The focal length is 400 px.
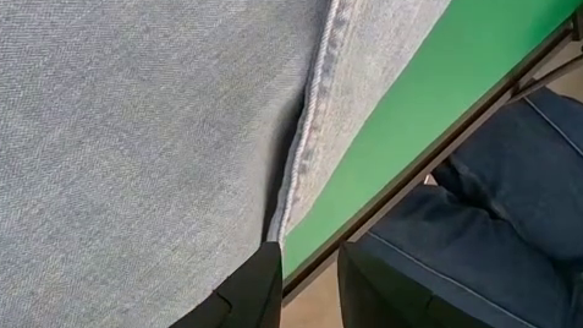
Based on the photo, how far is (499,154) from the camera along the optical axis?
0.512 m

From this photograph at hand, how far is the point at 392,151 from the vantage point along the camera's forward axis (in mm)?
246

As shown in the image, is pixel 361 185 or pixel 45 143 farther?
pixel 361 185

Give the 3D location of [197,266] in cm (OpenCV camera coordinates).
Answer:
(-4.8, 5.2, 19.7)

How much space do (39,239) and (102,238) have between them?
25 millimetres

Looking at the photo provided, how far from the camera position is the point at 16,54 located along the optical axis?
5.28 inches

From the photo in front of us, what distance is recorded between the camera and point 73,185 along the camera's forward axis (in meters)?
0.157

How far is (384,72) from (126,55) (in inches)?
5.28

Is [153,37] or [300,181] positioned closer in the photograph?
[153,37]

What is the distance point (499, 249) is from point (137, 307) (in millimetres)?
489

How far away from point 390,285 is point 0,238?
0.505ft

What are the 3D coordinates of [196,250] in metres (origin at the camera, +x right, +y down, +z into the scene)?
(-0.048, 0.044, 0.195)

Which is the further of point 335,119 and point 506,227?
point 506,227

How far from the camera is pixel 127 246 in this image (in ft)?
0.577

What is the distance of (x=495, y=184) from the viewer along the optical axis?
0.528 m

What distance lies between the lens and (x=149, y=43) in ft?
0.509

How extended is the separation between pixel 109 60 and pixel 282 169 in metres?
0.100

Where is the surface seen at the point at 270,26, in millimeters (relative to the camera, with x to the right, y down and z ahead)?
(-10, -61, 179)

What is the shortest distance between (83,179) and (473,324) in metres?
0.151

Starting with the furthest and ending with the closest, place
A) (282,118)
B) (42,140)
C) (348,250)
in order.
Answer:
(282,118)
(42,140)
(348,250)

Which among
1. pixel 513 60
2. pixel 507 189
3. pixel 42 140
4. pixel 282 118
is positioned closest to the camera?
pixel 42 140

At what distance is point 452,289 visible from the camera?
0.510 metres

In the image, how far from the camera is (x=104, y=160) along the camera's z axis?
0.160 m
